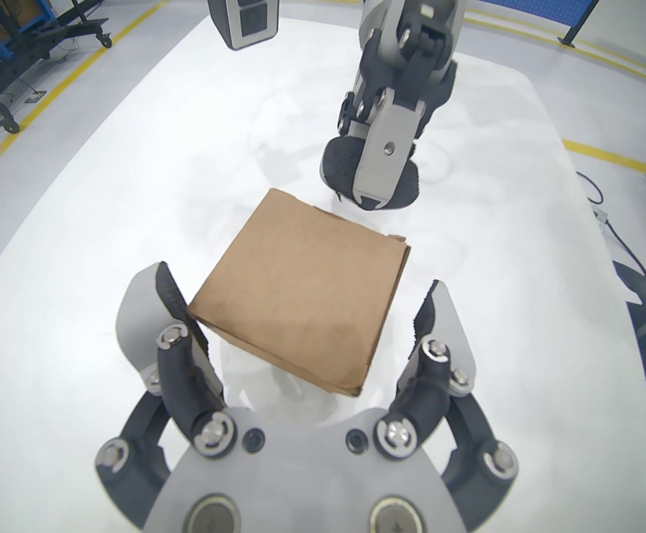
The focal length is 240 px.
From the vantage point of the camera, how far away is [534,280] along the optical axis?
21.1cm

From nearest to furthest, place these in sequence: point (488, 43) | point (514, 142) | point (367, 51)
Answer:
1. point (367, 51)
2. point (514, 142)
3. point (488, 43)

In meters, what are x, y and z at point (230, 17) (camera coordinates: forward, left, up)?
(0.123, 0.043, 0.140)

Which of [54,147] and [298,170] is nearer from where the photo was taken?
[298,170]

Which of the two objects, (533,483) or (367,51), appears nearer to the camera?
(367,51)

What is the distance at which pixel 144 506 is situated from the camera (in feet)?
0.169

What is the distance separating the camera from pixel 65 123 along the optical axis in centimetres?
119.1

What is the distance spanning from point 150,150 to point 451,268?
325 millimetres

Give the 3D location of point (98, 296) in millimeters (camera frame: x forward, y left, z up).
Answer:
(181, 164, -20)

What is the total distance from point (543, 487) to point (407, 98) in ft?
0.852

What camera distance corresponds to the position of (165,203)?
222 millimetres

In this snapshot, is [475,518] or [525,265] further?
[525,265]

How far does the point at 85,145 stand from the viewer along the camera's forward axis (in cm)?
25.0

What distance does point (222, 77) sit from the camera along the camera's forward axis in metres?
0.316

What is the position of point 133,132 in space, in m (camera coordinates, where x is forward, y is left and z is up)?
(0.262, 0.199, 0.157)

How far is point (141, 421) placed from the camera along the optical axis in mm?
71

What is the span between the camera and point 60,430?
0.139 metres

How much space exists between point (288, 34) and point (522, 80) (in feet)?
1.353

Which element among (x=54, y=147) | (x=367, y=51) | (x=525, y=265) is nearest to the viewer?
(x=367, y=51)

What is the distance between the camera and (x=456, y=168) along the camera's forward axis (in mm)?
267

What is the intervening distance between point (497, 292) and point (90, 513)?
0.329 meters

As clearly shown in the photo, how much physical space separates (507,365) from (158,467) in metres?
0.227

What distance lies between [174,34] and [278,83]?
7.180 ft
